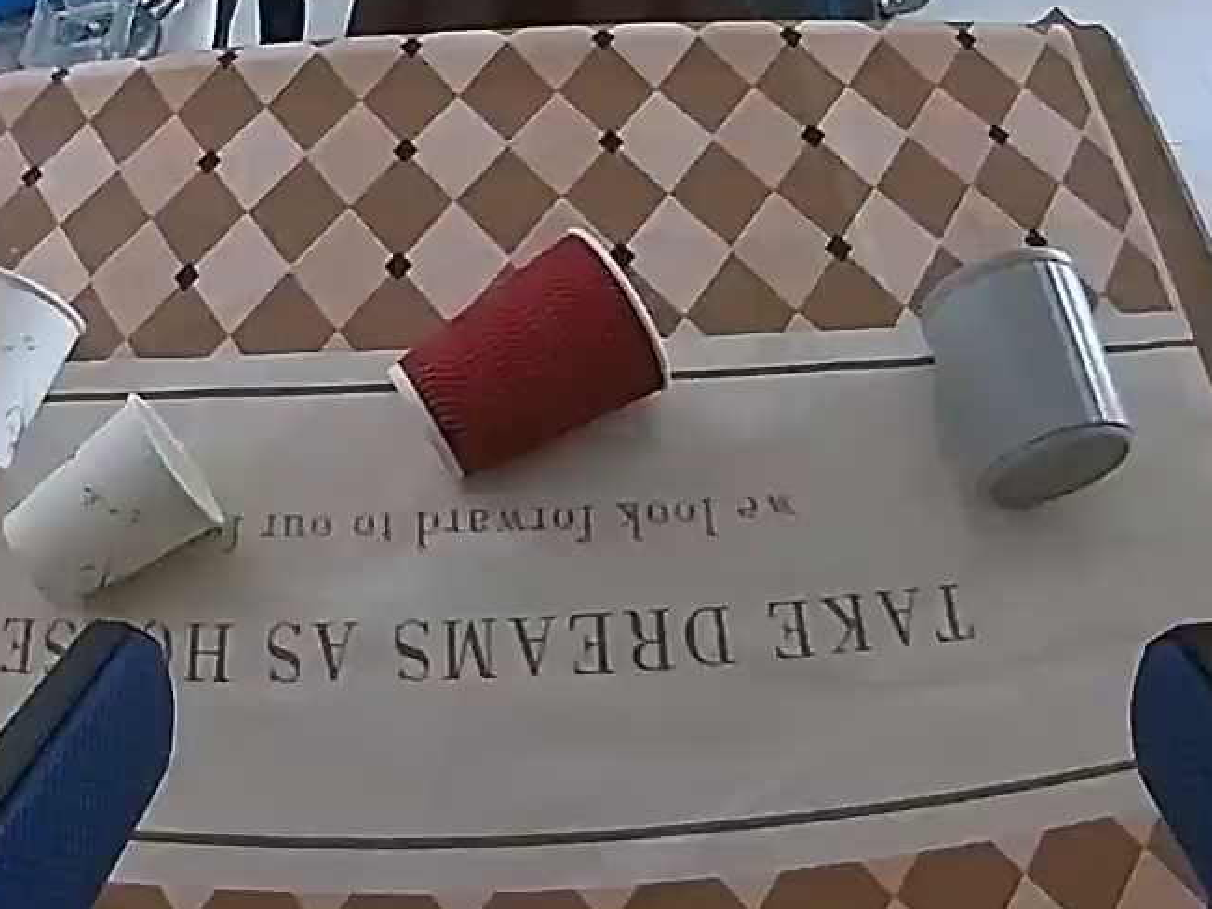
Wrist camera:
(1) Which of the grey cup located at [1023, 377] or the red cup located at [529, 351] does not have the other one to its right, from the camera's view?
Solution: The grey cup
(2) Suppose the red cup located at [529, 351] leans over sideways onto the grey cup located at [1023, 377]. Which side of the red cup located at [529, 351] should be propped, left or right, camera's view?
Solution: Right
